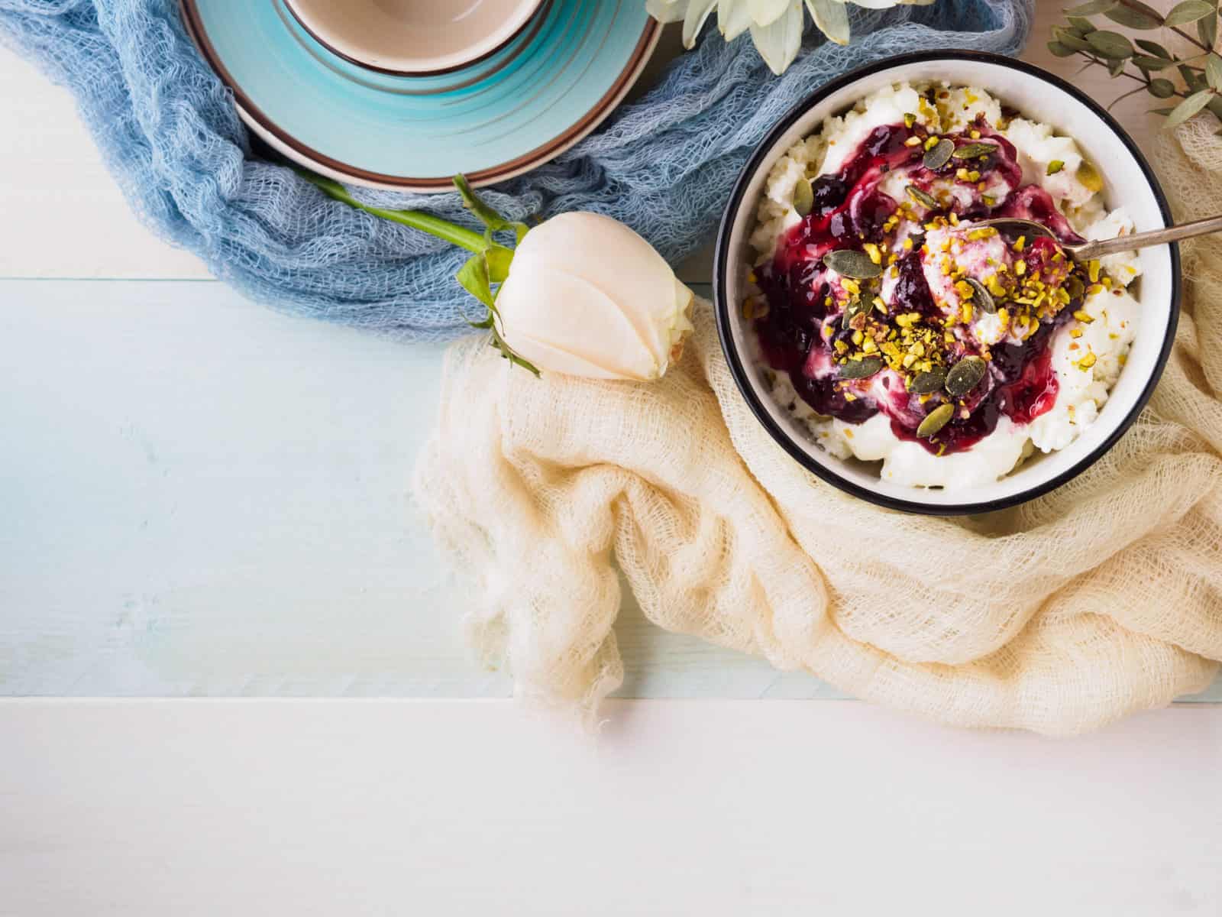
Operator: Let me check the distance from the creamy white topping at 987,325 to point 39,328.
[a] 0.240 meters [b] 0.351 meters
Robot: b
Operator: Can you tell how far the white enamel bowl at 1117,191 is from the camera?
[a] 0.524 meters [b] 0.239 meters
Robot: a
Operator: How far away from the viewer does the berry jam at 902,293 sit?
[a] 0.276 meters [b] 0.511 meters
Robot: b
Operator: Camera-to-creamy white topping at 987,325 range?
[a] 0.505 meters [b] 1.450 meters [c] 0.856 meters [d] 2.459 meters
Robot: a
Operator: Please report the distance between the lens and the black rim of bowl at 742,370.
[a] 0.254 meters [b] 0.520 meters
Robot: b
